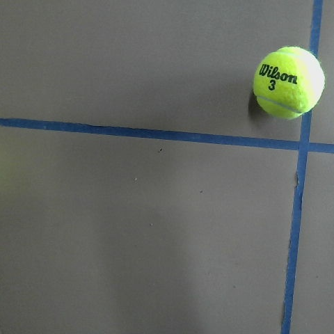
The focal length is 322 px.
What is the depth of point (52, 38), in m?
0.352
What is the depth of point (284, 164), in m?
0.360
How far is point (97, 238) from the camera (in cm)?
36.2
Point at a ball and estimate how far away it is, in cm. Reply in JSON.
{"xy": [288, 83], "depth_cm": 29.1}
